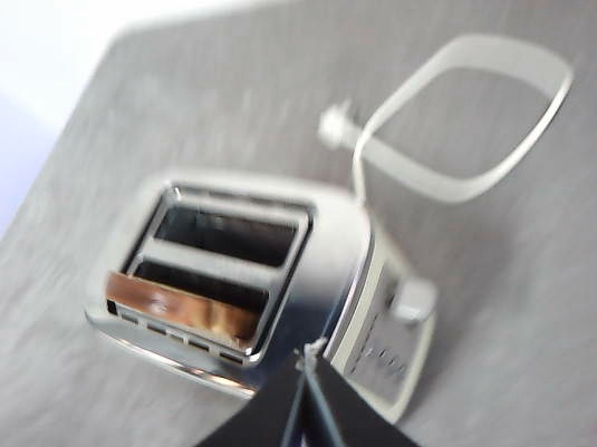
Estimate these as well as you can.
sideways move needed to align with the toaster at (265, 292)?
32mm to the left
Looking down the gripper's axis, how far ahead of the tips is the toaster at (265, 292)?
197mm
